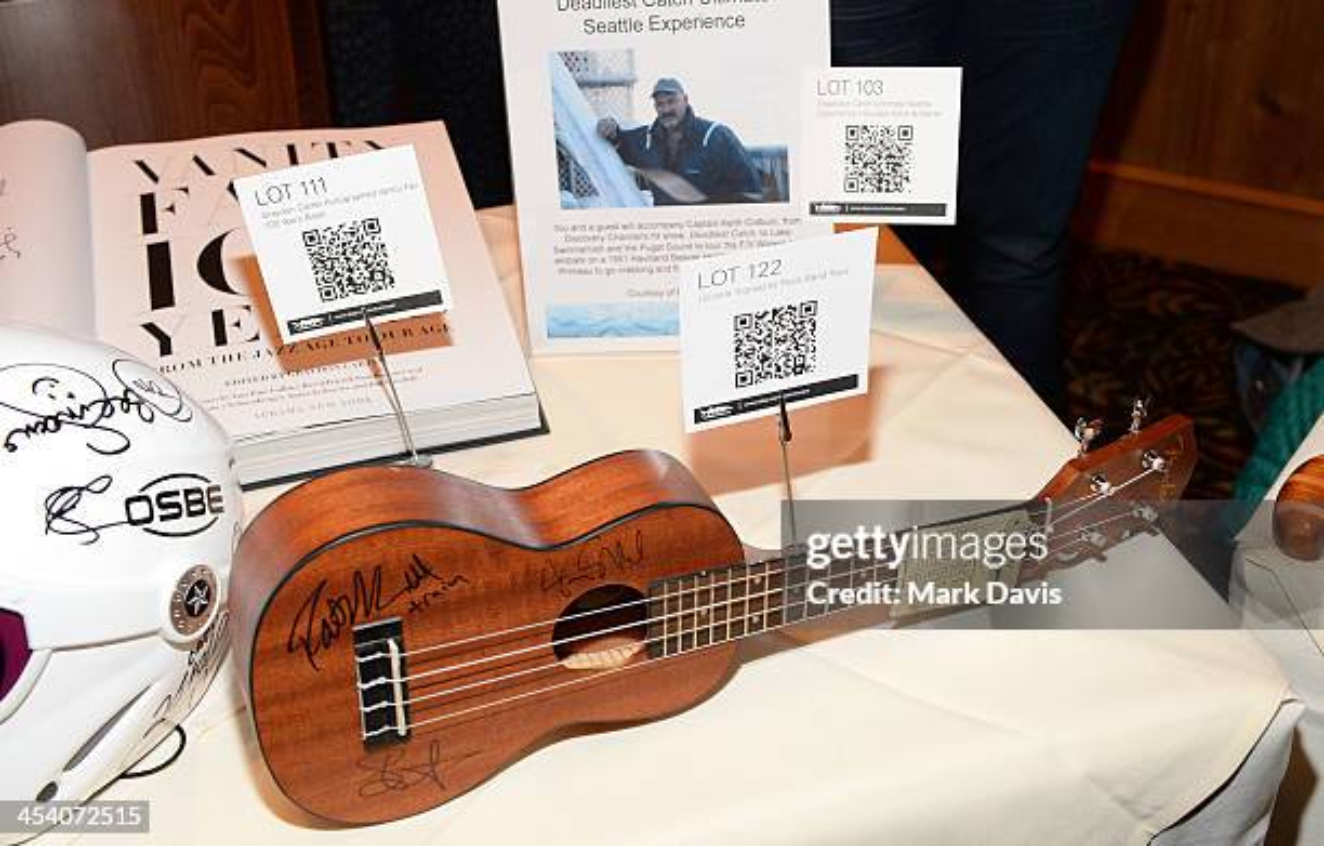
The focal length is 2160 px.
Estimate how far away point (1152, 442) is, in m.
1.14
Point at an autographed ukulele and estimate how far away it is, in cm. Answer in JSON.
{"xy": [541, 606], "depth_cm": 106.1}
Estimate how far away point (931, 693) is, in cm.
110.6
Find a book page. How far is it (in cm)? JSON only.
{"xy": [228, 310], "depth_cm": 129.4}
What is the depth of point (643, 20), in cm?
127.5
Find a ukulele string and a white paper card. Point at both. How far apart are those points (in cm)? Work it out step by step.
Ukulele string: at (702, 587), depth ≈ 108.2 cm
White paper card: at (345, 243), depth ≈ 115.2 cm
Offset across the image ≈ 26.0 cm
Depth offset = 115.2 − 108.2 = 7.0 cm
Straight-line distance = √(offset across the image² + depth offset²) = √(26.0² + 7.0²) = 26.9 cm
